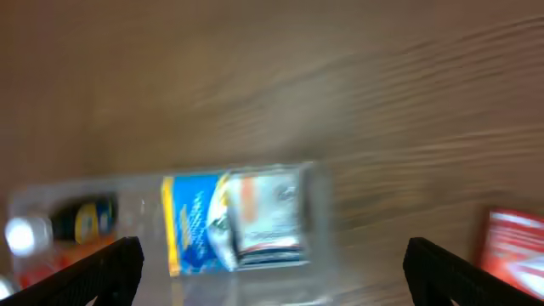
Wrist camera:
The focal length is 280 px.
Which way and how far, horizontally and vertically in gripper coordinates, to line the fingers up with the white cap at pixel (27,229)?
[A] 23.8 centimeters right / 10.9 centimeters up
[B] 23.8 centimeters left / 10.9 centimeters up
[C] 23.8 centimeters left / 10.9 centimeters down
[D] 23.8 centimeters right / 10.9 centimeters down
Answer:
C
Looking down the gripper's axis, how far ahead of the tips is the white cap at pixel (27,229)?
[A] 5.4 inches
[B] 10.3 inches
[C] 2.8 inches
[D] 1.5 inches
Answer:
A
